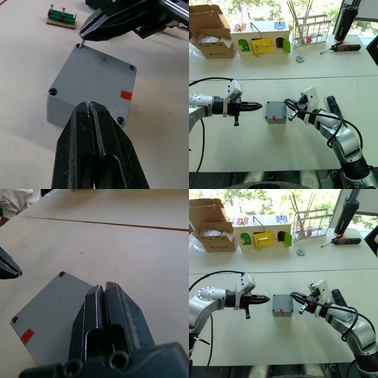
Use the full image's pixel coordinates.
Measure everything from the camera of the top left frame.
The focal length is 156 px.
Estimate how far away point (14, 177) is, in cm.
13.8
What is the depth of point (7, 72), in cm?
19.4
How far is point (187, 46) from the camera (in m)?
0.31
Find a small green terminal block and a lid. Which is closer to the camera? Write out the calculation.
Small green terminal block: pixel (61, 18), depth ≈ 26.3 cm
Lid: pixel (96, 76), depth ≈ 15.2 cm
Depths: 15.2 < 26.3
Closer to the camera: lid
